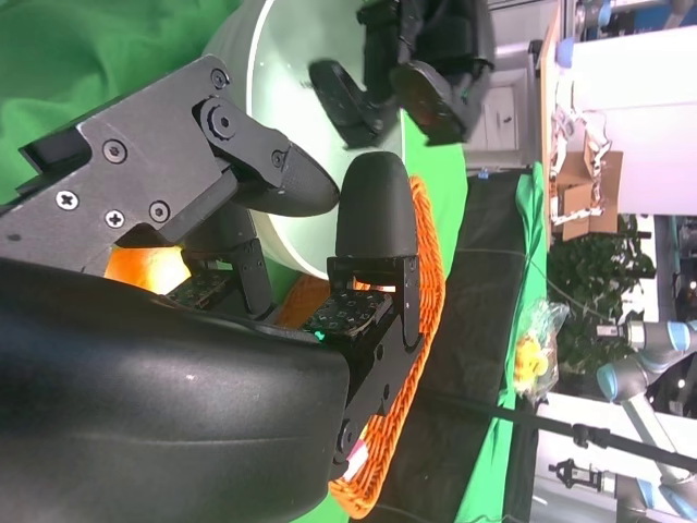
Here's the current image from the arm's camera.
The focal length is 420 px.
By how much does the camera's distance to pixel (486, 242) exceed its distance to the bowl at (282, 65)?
~85.8 cm.
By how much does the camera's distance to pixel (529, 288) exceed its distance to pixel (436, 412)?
~18.4 cm.
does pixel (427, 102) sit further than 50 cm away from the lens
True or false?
False.
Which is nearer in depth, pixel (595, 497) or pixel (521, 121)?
Pixel (595, 497).
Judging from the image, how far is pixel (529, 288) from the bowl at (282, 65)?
~95.9 cm.
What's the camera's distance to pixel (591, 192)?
~216.0 cm.
